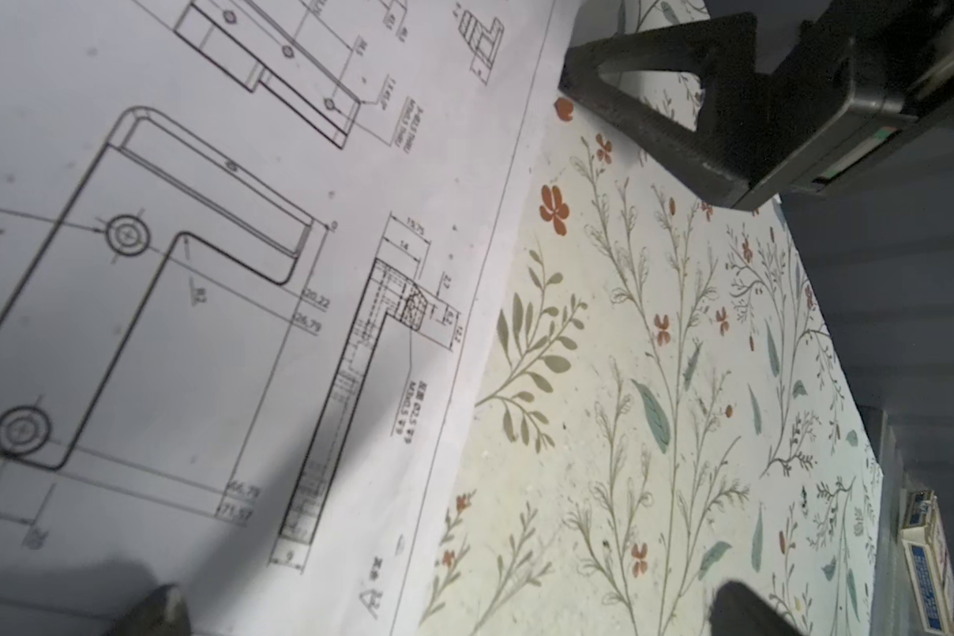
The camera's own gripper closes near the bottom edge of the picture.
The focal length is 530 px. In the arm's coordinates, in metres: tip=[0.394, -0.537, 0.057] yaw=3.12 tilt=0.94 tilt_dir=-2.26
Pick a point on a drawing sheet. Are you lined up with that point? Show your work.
Drawing sheet: at (118, 103)
Spot straight below the gripper: (345, 581)
Offset right in the picture ≈ -0.055 m
Offset up in the picture ≈ 0.087 m
Picture right, in the arm's axes = (cos(yaw), sin(yaw)) = (cos(3.12), sin(3.12)) = (-1.000, 0.022)
Picture up, in the arm's axes = (-sin(yaw), cos(yaw)) = (-0.022, -1.000)
Move = offset right × picture right + offset up × picture up = -0.055 × (-1.000, 0.022) + 0.087 × (-0.022, -1.000) = (0.053, -0.088) m
Goal = tip + move = (0.394, -0.537) + (0.053, -0.088) = (0.447, -0.625) m
Distance to move = √(0.053² + (-0.088)²) = 0.103 m
Lined up (within 0.02 m)? 0.103 ≥ 0.02, so no
